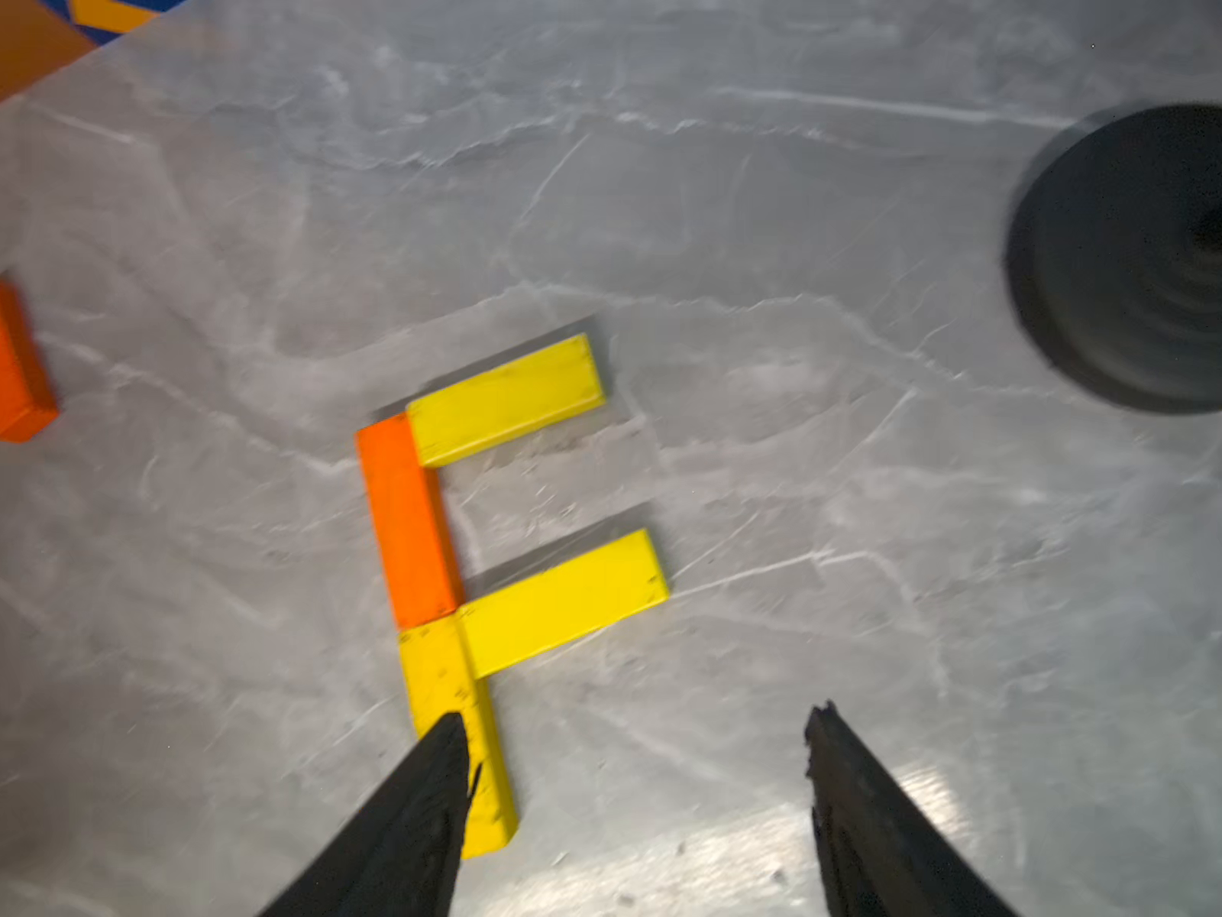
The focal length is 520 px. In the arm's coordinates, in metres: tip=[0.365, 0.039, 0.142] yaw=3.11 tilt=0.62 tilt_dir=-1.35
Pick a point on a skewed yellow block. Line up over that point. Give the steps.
Skewed yellow block: pixel (444, 689)
Spot straight below the gripper: (694, 616)
Offset right in the image ≈ -0.108 m
Offset up in the image ≈ -0.030 m
Image right, in the arm's axes = (cos(yaw), sin(yaw)) = (cos(3.11), sin(3.11)) = (-1.000, 0.032)
Image up, in the arm's axes = (-sin(yaw), cos(yaw)) = (-0.032, -1.000)
Move = offset right × image right + offset up × image up = -0.108 × (-1.000, 0.032) + (-0.030) × (-0.032, -1.000) = (0.109, 0.027) m
Target = tip + move = (0.365, 0.039) + (0.109, 0.027) = (0.474, 0.066) m
Distance to move = √(0.109² + 0.027²) = 0.112 m
Lined up before moving (within 0.02 m)? 0.112 ≥ 0.02, so no
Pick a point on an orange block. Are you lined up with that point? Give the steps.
Orange block: pixel (423, 581)
Spot straight below the gripper: (694, 616)
Offset right in the image ≈ -0.120 m
Offset up in the image ≈ 0.012 m
Image right, in the arm's axes = (cos(yaw), sin(yaw)) = (cos(3.11), sin(3.11)) = (-1.000, 0.032)
Image up, in the arm's axes = (-sin(yaw), cos(yaw)) = (-0.032, -1.000)
Move = offset right × image right + offset up × image up = -0.120 × (-1.000, 0.032) + 0.012 × (-0.032, -1.000) = (0.120, -0.016) m
Target = tip + move = (0.365, 0.039) + (0.120, -0.016) = (0.485, 0.023) m
Distance to move = √(0.120² + (-0.016)²) = 0.121 m
Lined up (within 0.02 m)? 0.121 ≥ 0.02, so no
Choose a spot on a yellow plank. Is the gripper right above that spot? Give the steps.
Yellow plank: pixel (535, 390)
Spot straight below the gripper: (694, 616)
Offset right in the image ≈ -0.070 m
Offset up in the image ≈ 0.093 m
Image right, in the arm's axes = (cos(yaw), sin(yaw)) = (cos(3.11), sin(3.11)) = (-1.000, 0.032)
Image up, in the arm's axes = (-sin(yaw), cos(yaw)) = (-0.032, -1.000)
Move = offset right × image right + offset up × image up = -0.070 × (-1.000, 0.032) + 0.093 × (-0.032, -1.000) = (0.067, -0.095) m
Target = tip + move = (0.365, 0.039) + (0.067, -0.095) = (0.432, -0.056) m
Distance to move = √(0.067² + (-0.095)²) = 0.116 m
Lined up (within 0.02 m)? 0.116 ≥ 0.02, so no
